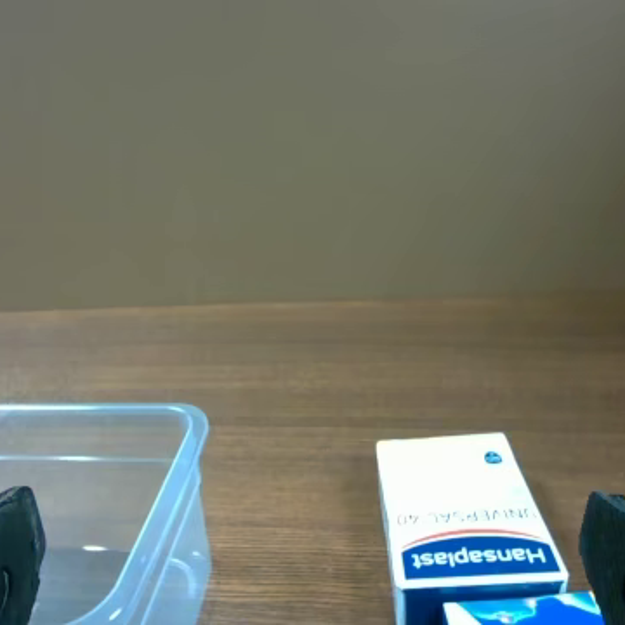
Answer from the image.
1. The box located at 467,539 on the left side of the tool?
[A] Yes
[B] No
B
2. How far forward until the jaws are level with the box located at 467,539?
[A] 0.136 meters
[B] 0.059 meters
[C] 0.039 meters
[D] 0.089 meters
A
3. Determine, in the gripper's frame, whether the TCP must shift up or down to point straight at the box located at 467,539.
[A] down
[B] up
A
